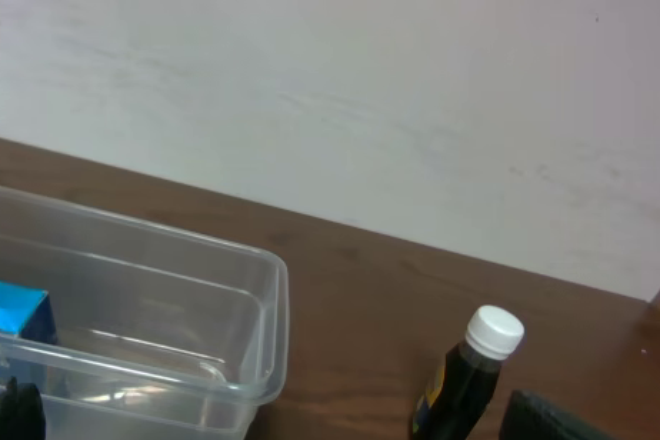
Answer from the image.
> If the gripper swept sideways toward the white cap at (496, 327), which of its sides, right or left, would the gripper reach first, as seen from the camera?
Left
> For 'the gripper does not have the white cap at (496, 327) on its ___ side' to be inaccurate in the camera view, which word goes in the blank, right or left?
Right
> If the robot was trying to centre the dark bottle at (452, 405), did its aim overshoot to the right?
No
